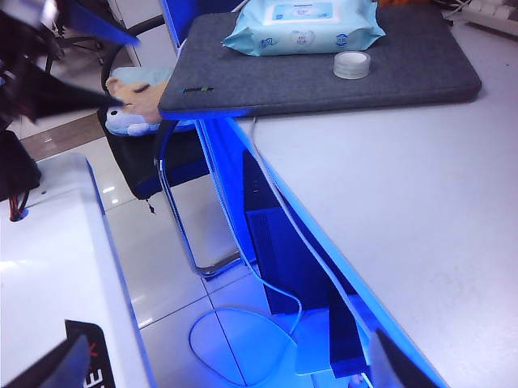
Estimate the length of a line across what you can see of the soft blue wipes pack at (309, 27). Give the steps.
True size ≈ 21.5 cm
Edge pixels: (235, 27), (380, 27)
Size in the image = 380 - 235 = 145 px
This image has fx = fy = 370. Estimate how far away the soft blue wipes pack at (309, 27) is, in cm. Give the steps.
Distance from the camera = focal length * true size / size in the image = 370 * 21.5 / 145 = 54.9 cm
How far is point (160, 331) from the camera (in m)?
1.145
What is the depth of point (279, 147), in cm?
44.2
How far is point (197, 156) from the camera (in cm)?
97.5
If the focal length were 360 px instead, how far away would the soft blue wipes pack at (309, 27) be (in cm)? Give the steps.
Distance from the camera = focal length * true size / size in the image = 360 * 21.5 / 145 = 53.4 cm
